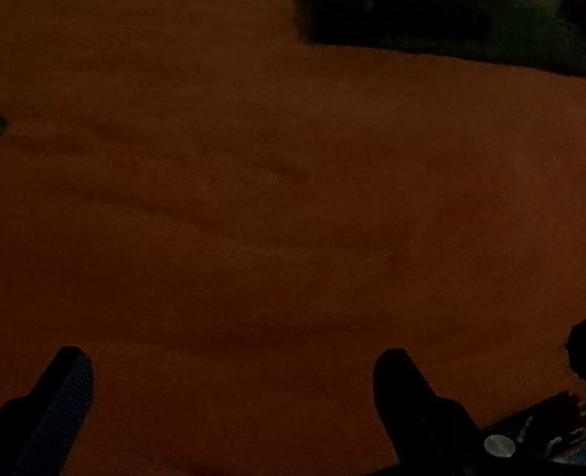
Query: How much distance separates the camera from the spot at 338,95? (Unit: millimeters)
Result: 540 mm
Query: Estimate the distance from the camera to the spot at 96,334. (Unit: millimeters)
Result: 312 mm
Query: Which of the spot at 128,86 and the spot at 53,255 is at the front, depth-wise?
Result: the spot at 53,255
